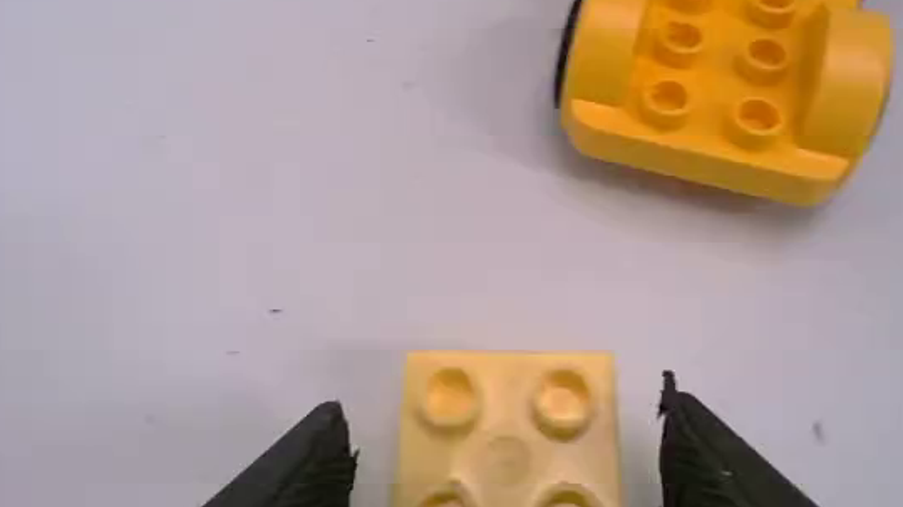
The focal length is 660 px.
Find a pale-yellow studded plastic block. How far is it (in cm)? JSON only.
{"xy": [508, 489], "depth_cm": 8.4}
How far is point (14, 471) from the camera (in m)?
0.112
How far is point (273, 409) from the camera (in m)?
0.116
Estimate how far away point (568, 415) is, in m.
0.090
